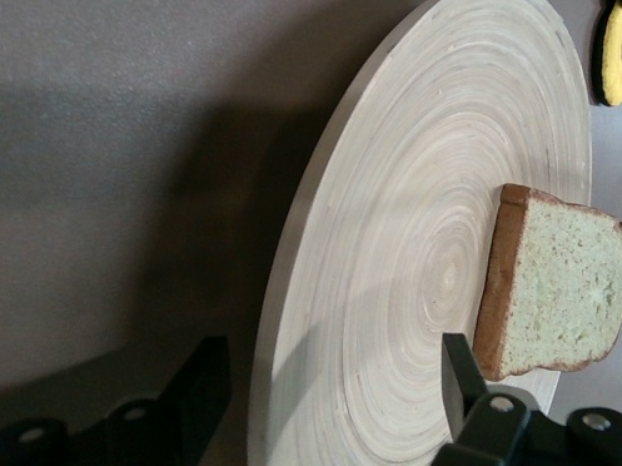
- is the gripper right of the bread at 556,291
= No.
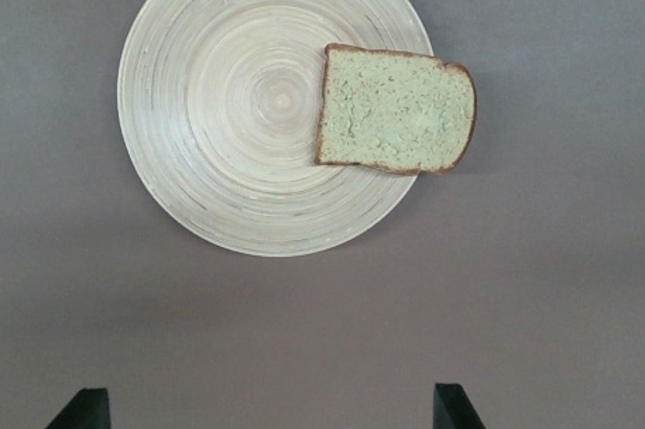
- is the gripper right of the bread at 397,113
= No.
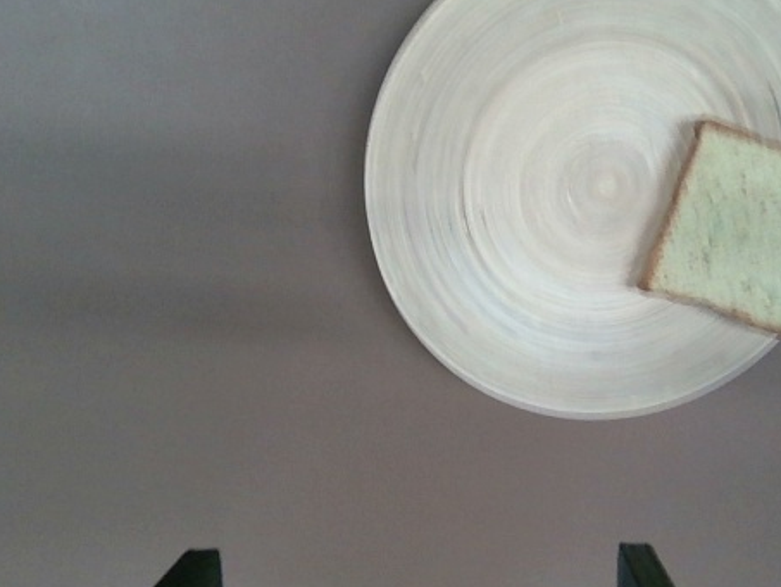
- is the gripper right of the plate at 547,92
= No.
